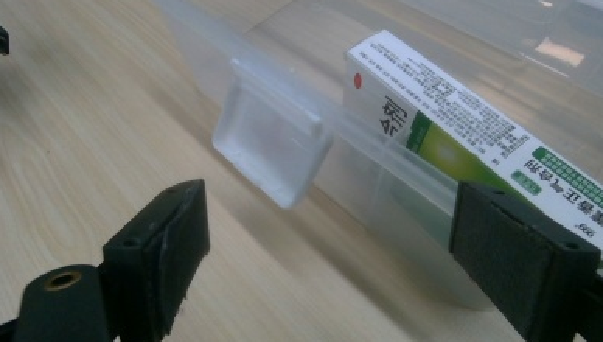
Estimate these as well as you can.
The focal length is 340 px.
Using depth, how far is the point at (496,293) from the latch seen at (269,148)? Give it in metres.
0.128
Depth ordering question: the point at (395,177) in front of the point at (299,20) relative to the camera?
yes
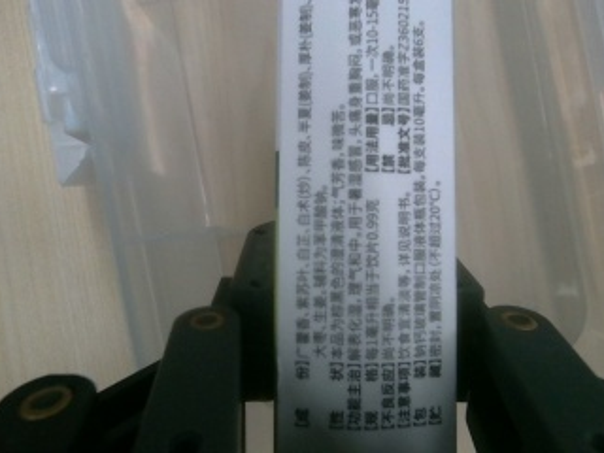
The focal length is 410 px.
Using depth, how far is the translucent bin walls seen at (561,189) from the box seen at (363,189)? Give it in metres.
0.191
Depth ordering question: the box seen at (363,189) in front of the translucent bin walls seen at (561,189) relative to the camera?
yes
